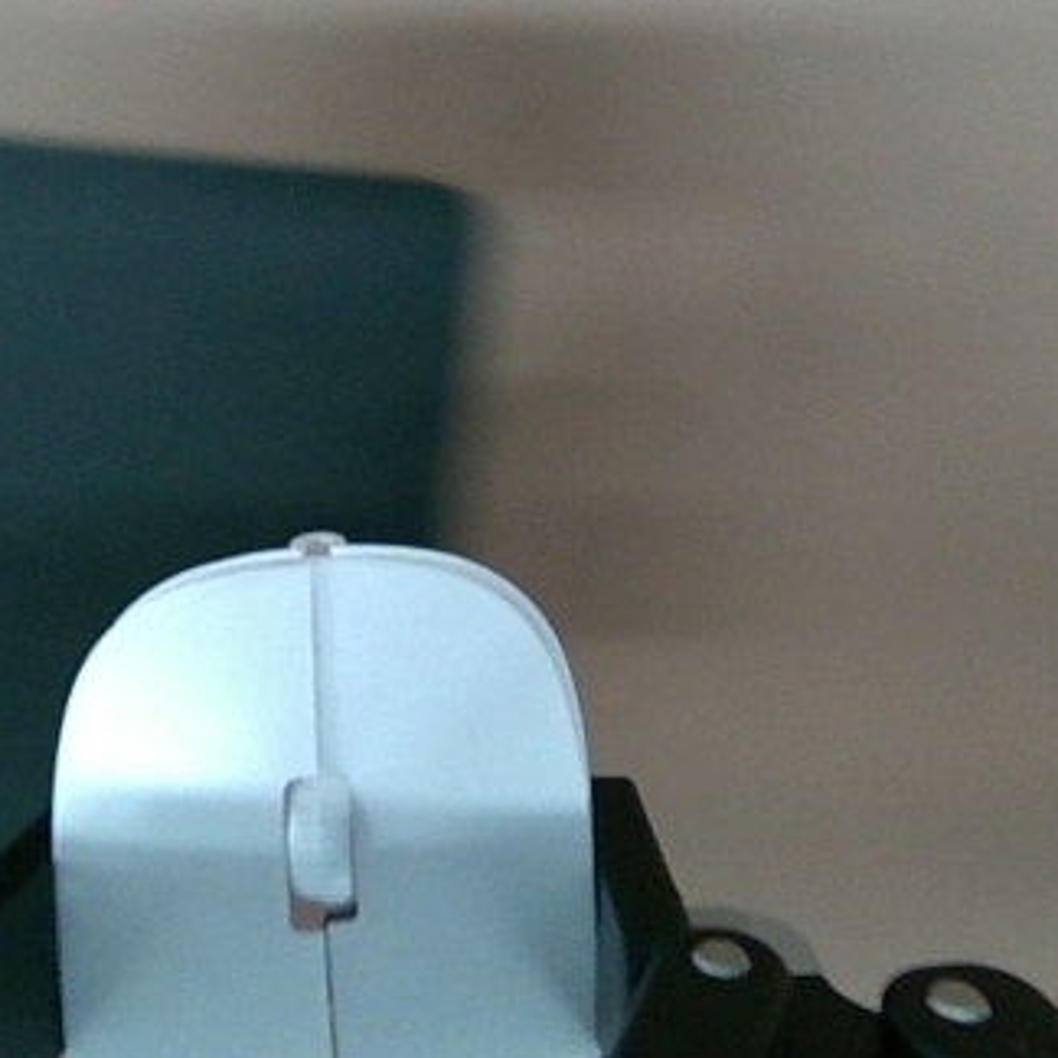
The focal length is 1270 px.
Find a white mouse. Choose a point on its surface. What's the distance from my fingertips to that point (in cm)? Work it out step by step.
Where the fingertips would meet: pixel (345, 835), depth ≈ 16.4 cm
White mouse: pixel (324, 850), depth ≈ 12.9 cm
Forward = object depth − fingertip depth = 12.9 − 16.4 = -3.5 cm
Right of the fingertips ≈ 0.0 cm
Down from the fingertips ≈ -1.2 cm
Distance = √(forward² + right² + down²) = √((-3.5)² + 0.0² + (-1.2)²) = 3.7 cm
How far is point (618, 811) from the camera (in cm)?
14.3
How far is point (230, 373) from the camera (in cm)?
24.1
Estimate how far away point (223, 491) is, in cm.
25.0
